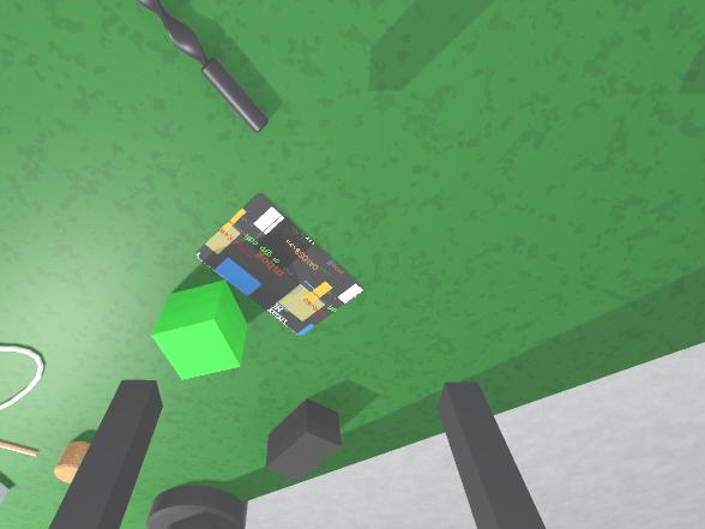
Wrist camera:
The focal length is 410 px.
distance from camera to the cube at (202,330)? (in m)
About 0.204m.
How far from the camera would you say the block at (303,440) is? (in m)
About 0.276m.
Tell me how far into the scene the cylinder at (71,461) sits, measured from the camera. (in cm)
About 28.3cm.
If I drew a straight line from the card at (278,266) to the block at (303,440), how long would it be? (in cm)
About 12.9cm.
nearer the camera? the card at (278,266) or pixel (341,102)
Pixel (341,102).
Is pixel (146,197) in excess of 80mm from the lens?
Yes.
